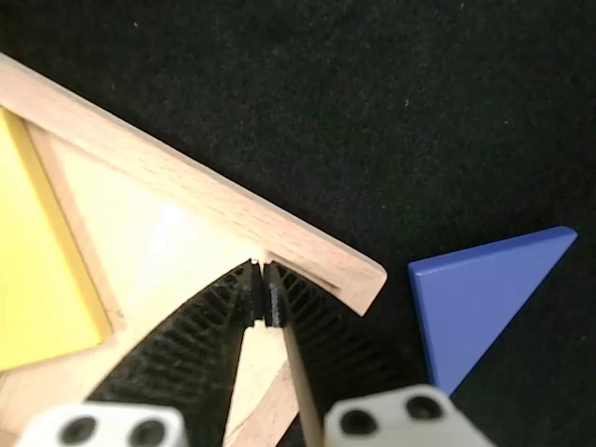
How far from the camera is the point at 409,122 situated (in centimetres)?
12.0

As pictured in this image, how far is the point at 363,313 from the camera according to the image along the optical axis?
128 millimetres

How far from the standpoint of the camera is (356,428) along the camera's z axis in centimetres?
7.4

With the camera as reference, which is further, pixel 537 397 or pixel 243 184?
pixel 537 397

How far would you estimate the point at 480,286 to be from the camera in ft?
0.408

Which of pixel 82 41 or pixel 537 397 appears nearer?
pixel 82 41

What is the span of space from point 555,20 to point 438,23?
0.106 feet

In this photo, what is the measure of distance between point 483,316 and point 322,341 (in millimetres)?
59

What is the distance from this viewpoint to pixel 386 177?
0.123 metres

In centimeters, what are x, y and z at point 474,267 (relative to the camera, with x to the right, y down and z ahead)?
(5.3, 1.5, 12.3)

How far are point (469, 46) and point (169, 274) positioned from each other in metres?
0.107

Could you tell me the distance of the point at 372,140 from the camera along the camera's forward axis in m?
0.120

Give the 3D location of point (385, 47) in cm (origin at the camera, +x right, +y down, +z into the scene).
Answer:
(2.5, -4.6, 11.4)

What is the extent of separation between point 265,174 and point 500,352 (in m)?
0.096

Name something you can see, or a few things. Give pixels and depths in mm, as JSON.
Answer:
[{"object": "dark blue triangle", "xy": [484, 298], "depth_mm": 125}]

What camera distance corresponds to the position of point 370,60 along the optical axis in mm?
115

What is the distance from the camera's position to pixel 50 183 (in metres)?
0.118
